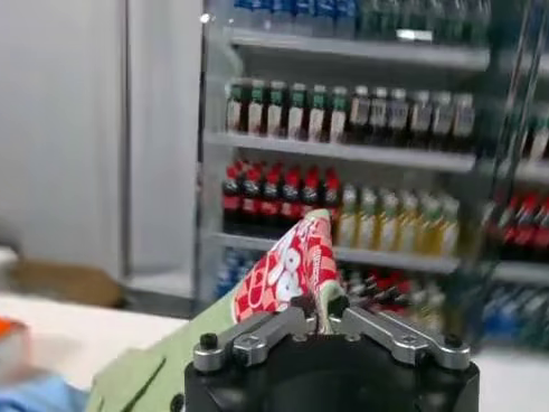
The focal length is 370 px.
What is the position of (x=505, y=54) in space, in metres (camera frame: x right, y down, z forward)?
(0.712, -0.466, 1.078)

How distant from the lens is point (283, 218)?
1326 millimetres

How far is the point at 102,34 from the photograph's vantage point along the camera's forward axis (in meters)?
1.84

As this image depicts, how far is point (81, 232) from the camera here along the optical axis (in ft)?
6.92

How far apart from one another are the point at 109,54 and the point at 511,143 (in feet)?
5.96

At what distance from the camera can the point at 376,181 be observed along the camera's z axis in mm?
1556

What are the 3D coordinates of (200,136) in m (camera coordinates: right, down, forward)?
(-0.237, -0.226, 1.212)

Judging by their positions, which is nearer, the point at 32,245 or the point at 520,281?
the point at 520,281

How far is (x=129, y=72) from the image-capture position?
1.85 m

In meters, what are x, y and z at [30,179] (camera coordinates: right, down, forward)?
(-1.321, -0.142, 2.078)

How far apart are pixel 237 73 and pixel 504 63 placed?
982 mm

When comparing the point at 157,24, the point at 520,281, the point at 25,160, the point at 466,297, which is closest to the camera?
the point at 466,297

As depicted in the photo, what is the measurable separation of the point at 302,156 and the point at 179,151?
696mm

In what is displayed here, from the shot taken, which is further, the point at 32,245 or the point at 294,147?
the point at 32,245

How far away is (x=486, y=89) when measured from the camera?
1169 mm

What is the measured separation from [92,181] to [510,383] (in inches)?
80.55

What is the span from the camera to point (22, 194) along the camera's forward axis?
6.902 feet

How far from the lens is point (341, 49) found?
1.19 m

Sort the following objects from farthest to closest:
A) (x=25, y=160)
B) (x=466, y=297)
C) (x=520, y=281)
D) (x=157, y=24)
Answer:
(x=25, y=160) > (x=157, y=24) > (x=520, y=281) > (x=466, y=297)

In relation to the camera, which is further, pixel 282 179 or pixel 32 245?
pixel 32 245

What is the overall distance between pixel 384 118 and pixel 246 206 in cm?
57.2

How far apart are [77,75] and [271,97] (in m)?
1.19

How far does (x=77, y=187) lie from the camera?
2050mm
